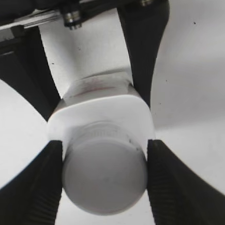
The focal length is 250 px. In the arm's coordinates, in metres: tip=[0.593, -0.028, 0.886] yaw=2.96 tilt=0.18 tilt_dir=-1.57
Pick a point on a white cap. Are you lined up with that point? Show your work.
White cap: pixel (104, 179)
Spot straight below the gripper: (105, 159)
Error right in the image ≈ 0.001 m
Error up in the image ≈ -0.003 m
Image right, in the arm's axes = (cos(yaw), sin(yaw)) = (cos(2.96), sin(2.96)) = (-0.984, 0.181)
Image up, in the arm's axes = (-sin(yaw), cos(yaw)) = (-0.181, -0.984)
Move = error right × image right + error up × image up = 0.001 × (-0.984, 0.181) + (-0.003) × (-0.181, -0.984) = (0.000, 0.003) m
New position = tip + move = (0.593, -0.028) + (0.000, 0.003) = (0.593, -0.025) m
Length of the move = √(0.000² + 0.003²) = 0.003 m
Lined up (within 0.02 m)? 0.003 < 0.02, so yes
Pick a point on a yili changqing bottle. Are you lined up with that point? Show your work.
Yili changqing bottle: pixel (102, 112)
Spot straight below the gripper: (105, 159)
Error right in the image ≈ -0.001 m
Error up in the image ≈ 0.019 m
Image right, in the arm's axes = (cos(yaw), sin(yaw)) = (cos(2.96), sin(2.96)) = (-0.984, 0.181)
Image up, in the arm's axes = (-sin(yaw), cos(yaw)) = (-0.181, -0.984)
Move = error right × image right + error up × image up = -0.001 × (-0.984, 0.181) + 0.019 × (-0.181, -0.984) = (-0.002, -0.019) m
New position = tip + move = (0.593, -0.028) + (-0.002, -0.019) = (0.591, -0.047) m
Length of the move = √((-0.002)² + (-0.019)²) = 0.019 m
Lined up (within 0.02 m)? 0.019 < 0.02, so yes
